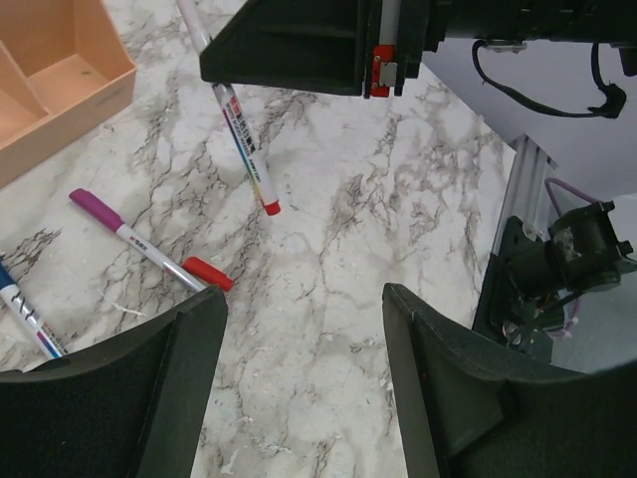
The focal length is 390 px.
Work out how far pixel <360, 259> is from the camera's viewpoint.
41.0cm.
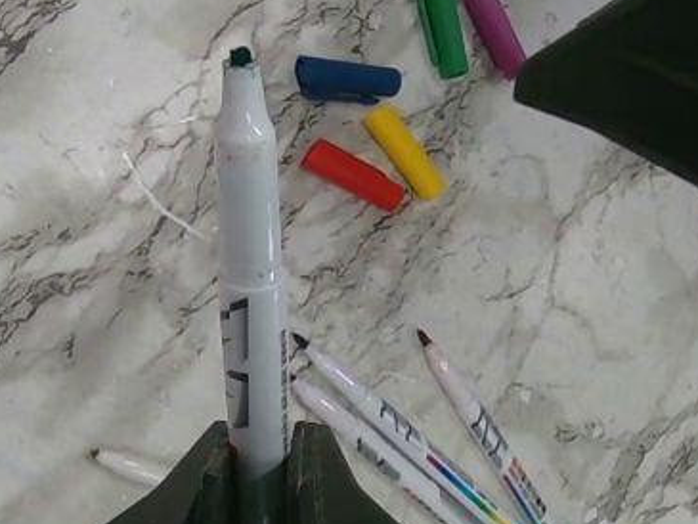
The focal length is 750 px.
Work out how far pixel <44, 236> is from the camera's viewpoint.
23.8cm.
